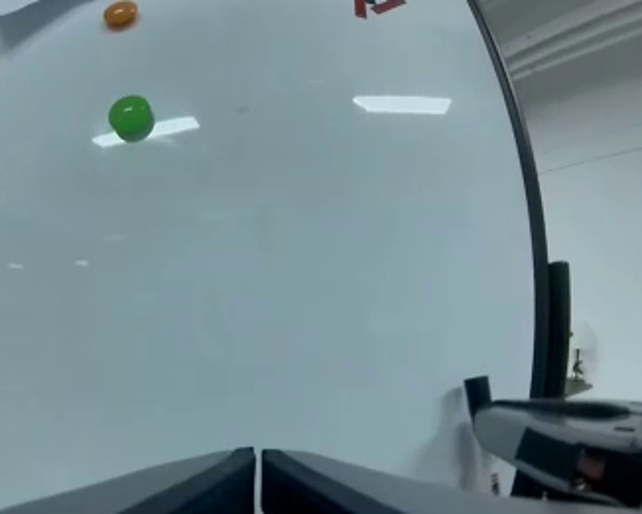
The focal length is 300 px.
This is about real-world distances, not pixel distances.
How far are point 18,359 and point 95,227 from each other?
0.108 metres

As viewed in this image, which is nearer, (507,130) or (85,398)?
(85,398)

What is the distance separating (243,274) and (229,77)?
0.152 meters

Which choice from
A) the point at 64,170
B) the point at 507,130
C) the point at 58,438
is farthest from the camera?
the point at 507,130

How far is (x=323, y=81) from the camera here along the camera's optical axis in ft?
0.749

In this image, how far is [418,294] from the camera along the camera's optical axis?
215 millimetres

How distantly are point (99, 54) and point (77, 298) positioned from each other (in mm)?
203

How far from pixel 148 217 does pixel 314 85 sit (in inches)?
6.31

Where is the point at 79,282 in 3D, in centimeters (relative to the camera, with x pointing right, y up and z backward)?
(-15.3, -1.2, -15.1)

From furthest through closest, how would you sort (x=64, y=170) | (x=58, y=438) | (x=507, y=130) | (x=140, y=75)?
(x=507, y=130), (x=140, y=75), (x=64, y=170), (x=58, y=438)

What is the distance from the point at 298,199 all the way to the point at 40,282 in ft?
0.607

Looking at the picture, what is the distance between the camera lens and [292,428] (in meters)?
0.172

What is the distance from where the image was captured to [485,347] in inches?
8.86

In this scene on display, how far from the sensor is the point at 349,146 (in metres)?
0.222

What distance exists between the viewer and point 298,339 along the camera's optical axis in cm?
18.4

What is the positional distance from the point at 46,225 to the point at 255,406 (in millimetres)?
189

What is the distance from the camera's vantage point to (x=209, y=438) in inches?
6.15

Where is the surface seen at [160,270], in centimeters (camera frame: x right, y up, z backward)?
(-9.9, -0.7, -16.8)

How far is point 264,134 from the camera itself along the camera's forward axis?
20.5 centimetres

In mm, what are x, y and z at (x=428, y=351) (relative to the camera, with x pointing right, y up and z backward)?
(80, -66, -209)

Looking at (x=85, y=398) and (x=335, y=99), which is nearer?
(x=85, y=398)

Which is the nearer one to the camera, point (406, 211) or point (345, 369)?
point (345, 369)

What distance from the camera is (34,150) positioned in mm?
155
